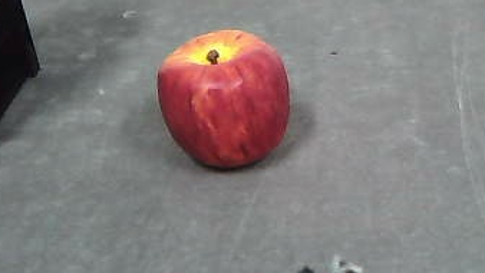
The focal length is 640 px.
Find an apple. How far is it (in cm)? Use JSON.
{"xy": [224, 99], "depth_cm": 33.4}
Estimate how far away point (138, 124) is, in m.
0.410
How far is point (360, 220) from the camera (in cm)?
33.3
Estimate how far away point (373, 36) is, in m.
0.526
